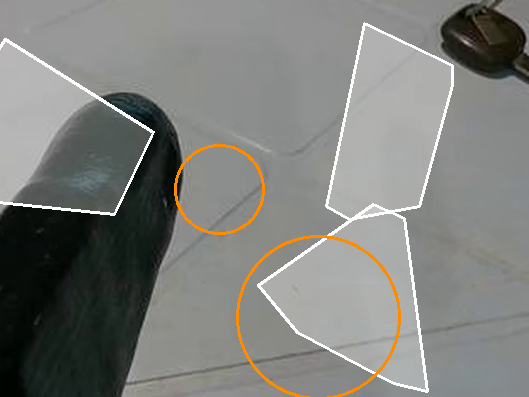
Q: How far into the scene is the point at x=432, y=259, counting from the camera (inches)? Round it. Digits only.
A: 8
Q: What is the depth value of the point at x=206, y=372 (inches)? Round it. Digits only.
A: 7
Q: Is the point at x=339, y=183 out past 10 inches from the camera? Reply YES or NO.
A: NO.
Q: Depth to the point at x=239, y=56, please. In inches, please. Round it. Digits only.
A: 10
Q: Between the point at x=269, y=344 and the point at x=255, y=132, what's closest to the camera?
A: point at x=269, y=344
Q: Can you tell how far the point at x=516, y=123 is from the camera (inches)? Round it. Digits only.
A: 10
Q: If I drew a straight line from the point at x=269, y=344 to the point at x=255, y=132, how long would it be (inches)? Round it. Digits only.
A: 3
